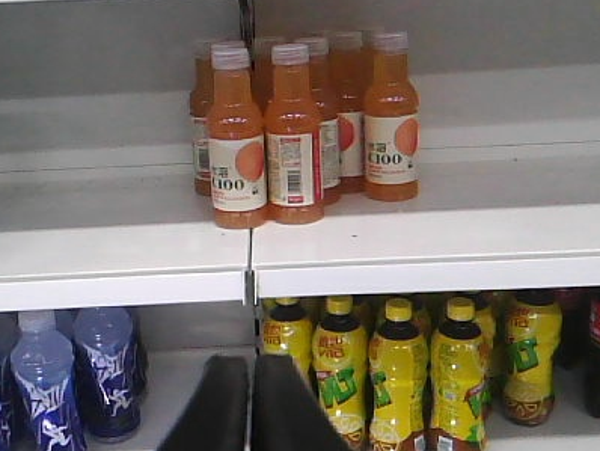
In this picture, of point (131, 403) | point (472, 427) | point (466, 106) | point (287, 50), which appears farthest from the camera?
point (466, 106)

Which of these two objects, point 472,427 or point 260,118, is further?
point 472,427

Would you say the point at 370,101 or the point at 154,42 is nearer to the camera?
the point at 370,101

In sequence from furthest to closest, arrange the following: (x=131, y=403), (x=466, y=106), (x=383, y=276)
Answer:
1. (x=466, y=106)
2. (x=131, y=403)
3. (x=383, y=276)

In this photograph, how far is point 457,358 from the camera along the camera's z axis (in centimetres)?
84.7

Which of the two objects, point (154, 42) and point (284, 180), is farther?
point (154, 42)

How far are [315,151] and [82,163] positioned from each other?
1.276ft

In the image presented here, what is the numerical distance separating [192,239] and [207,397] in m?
0.726

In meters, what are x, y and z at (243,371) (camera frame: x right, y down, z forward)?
(-0.008, 0.022, 0.110)

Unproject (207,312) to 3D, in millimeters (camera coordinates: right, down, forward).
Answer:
(-143, 135, 1144)

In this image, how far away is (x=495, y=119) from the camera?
1057 mm

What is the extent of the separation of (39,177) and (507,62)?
66.5 cm

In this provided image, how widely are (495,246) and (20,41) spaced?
67.1 cm

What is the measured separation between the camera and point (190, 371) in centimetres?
111.1

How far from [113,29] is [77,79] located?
86 millimetres

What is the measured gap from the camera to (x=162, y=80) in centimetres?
101.7

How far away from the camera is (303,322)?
2.951 ft

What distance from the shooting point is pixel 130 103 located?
1.024m

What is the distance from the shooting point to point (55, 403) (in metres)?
0.859

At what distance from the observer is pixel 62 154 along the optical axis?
1.039 meters

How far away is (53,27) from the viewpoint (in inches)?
38.80

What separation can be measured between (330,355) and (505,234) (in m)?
0.241

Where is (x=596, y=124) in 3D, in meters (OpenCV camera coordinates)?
(0.405, -0.139, 1.063)
